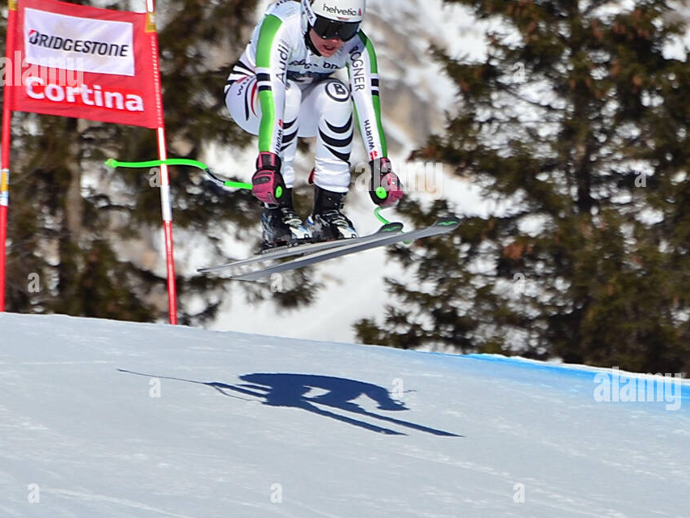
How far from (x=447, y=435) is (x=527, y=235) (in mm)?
13947

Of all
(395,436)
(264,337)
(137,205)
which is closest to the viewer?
(395,436)

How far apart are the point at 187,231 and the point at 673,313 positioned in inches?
305

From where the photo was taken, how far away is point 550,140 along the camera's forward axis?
2152 centimetres

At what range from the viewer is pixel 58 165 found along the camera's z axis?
19.8m

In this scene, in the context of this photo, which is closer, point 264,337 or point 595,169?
point 264,337

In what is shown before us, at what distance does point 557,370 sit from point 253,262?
391 cm

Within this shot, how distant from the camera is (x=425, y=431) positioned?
288 inches

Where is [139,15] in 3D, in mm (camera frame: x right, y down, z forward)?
(-1777, -2103, 11972)

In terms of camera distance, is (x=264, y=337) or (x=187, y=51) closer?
(x=264, y=337)

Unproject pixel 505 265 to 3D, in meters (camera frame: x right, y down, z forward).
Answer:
(2.51, 0.11, 21.48)

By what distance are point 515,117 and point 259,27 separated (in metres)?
15.3

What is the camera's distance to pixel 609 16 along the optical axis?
2210cm

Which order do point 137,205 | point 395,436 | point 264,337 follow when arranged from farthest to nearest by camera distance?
point 137,205 → point 264,337 → point 395,436

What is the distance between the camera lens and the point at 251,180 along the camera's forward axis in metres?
7.24

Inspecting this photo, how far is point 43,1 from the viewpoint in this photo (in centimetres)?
1159

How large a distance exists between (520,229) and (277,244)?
14.9m

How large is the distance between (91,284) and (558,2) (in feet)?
28.8

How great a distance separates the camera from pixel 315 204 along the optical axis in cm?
733

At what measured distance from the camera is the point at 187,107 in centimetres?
2036

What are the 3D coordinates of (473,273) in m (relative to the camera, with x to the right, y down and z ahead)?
(2.01, 0.22, 21.61)

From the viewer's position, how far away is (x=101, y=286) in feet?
65.4
